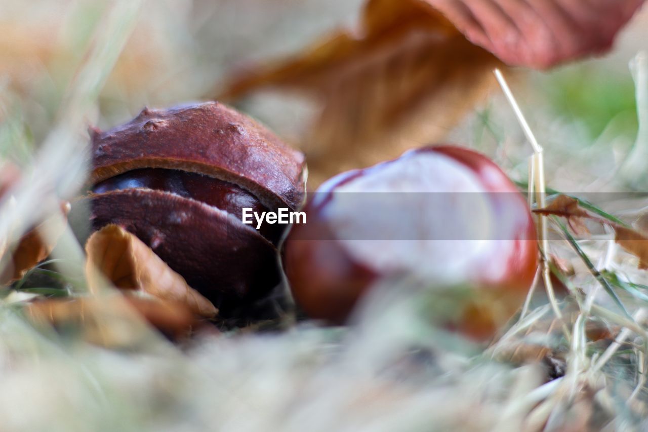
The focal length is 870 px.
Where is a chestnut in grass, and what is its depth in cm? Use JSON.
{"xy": [416, 237], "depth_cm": 11.7}
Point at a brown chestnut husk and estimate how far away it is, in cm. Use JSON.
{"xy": [199, 195], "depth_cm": 12.9}
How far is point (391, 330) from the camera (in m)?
0.097
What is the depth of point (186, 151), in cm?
12.8
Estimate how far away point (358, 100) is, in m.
0.176
